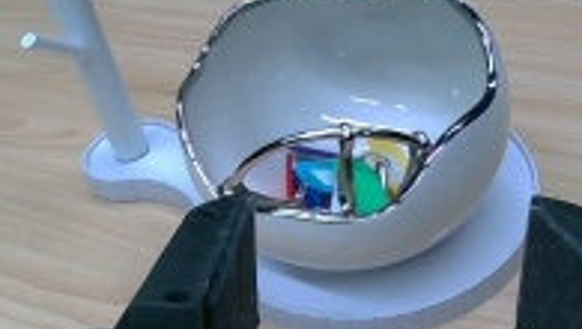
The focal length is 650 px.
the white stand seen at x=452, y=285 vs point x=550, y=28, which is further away Point x=550, y=28
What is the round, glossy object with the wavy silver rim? A white bowl
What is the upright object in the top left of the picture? It is a pale post with a short peg sticking out of its side.
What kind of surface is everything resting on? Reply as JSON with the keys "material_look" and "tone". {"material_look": "wood grain", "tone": "light brown"}
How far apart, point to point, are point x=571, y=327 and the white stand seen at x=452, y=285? 18.8 centimeters
